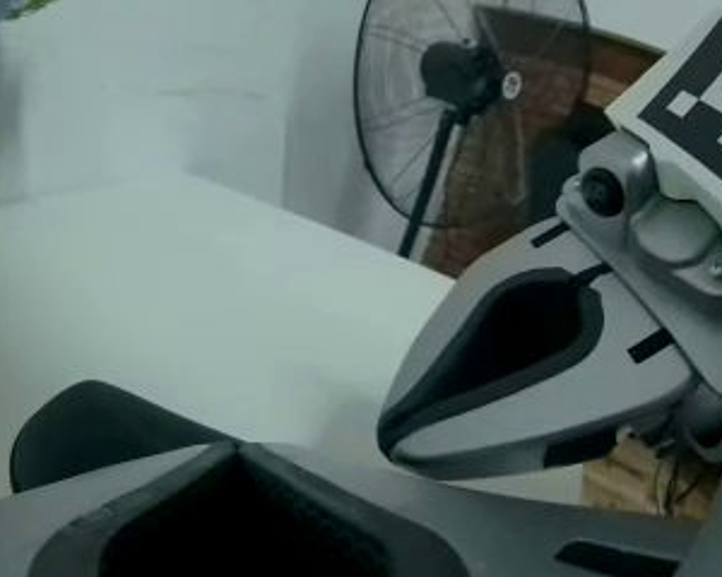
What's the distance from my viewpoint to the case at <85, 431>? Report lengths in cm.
10.3 centimeters.
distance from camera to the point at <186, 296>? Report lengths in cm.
26.6 centimeters.
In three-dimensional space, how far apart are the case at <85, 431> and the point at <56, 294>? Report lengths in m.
0.175 meters.
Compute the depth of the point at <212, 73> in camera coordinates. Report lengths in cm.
51.3 centimeters.
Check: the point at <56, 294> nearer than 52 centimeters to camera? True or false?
True.
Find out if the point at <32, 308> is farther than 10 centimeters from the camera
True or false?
True.
